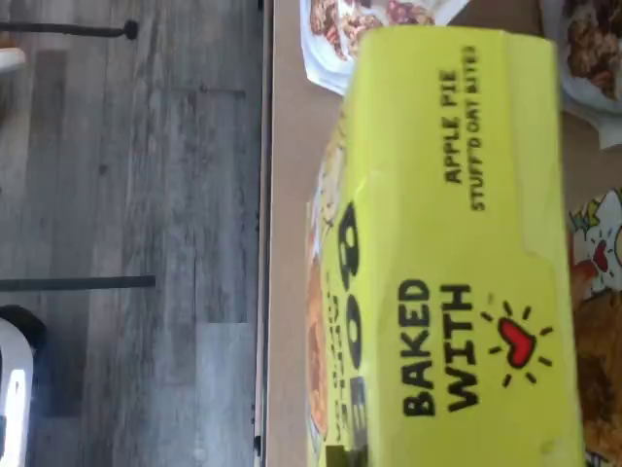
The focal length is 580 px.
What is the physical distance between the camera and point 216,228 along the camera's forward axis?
1022 mm

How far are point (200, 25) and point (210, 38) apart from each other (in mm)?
31

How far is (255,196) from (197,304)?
21.5 cm

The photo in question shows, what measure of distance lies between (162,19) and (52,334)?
599 mm

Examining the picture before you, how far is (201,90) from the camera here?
3.537ft

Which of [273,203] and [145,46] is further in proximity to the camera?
[145,46]

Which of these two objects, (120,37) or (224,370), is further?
(120,37)

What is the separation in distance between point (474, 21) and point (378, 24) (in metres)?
0.12

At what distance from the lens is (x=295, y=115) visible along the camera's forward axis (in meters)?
0.30

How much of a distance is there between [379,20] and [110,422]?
861 millimetres

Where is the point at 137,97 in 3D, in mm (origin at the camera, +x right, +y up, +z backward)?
(-328, 263, -1061)

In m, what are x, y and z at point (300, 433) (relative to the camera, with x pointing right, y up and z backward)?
(-0.008, -0.084, -0.262)

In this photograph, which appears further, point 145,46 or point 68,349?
point 145,46

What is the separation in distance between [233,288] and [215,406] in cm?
19.4

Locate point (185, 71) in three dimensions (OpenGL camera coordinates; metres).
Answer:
(-0.247, 0.317, -1.083)

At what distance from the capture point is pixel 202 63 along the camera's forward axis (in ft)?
3.58

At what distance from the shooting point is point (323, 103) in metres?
0.30

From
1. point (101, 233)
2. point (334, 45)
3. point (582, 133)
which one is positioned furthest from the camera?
point (101, 233)

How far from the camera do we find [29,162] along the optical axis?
1.01 m

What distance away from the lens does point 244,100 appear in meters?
1.08

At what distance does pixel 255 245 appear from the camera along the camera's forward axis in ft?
3.36

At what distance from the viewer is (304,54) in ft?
0.97

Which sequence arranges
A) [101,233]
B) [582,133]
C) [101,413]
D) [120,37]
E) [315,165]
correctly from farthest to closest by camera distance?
[120,37] → [101,233] → [101,413] → [582,133] → [315,165]
